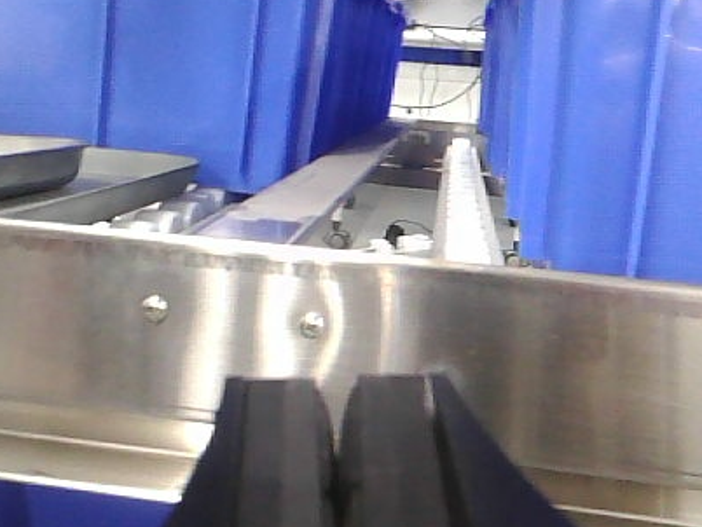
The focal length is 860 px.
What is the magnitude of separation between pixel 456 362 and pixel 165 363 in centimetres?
10.1

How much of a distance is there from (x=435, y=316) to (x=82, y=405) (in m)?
0.13

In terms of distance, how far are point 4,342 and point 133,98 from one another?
11.62 inches

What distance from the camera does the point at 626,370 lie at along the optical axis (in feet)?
0.93

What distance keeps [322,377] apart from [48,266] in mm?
103

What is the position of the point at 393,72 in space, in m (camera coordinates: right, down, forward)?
(0.057, -0.255, 1.137)

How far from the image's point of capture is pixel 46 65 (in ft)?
1.85

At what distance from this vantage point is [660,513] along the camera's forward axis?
29.4 cm

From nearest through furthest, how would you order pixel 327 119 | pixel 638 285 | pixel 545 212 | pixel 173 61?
pixel 638 285 < pixel 545 212 < pixel 173 61 < pixel 327 119

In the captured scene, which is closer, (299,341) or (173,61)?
(299,341)

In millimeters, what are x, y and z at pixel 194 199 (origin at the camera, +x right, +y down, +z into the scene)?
(-93, -38, 511)

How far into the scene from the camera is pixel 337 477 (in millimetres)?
95

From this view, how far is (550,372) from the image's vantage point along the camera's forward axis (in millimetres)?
286

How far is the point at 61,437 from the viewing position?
314mm

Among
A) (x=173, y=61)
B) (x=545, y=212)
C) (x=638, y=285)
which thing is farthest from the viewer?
(x=173, y=61)

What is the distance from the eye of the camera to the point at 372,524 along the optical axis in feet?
0.28

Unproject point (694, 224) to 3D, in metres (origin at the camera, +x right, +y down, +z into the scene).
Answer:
(0.121, -0.014, 0.310)

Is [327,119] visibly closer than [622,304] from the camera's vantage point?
No

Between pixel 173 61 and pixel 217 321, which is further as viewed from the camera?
pixel 173 61

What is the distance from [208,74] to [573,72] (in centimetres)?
30.5

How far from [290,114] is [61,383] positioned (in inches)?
12.05

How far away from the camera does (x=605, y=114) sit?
31.3 cm

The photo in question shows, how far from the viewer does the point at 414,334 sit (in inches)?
11.32
